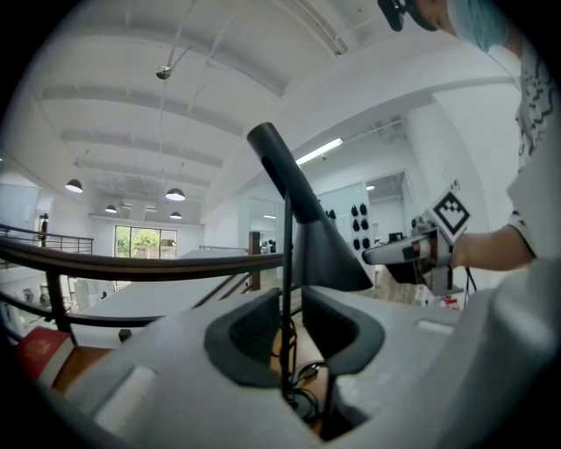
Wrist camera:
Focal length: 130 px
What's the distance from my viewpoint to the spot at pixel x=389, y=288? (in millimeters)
2258 mm
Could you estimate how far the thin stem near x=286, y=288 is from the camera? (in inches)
6.2 in
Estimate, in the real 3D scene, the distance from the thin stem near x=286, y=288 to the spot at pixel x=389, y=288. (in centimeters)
338.6 cm
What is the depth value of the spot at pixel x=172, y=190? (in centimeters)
274.1 cm
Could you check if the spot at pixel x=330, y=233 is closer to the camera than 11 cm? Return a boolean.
false
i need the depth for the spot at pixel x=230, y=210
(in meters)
3.532 m
